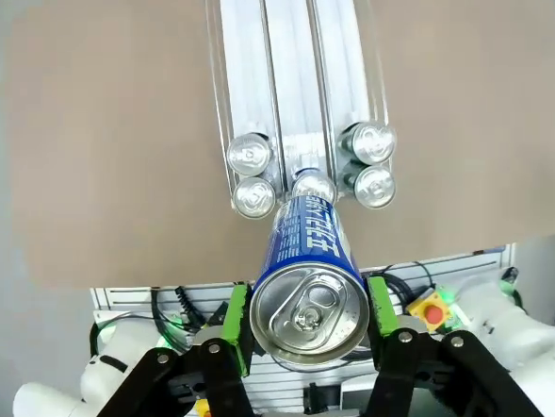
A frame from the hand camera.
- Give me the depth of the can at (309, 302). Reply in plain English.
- Looks like 0.139 metres.
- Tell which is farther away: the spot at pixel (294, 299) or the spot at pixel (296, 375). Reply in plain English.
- Looks like the spot at pixel (296, 375).
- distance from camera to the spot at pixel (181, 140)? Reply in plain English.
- Somewhere near 0.530 metres.
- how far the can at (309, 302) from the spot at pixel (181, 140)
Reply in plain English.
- It comes to 0.452 metres.
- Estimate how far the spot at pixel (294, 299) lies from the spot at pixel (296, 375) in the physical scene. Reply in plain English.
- It comes to 0.728 metres.
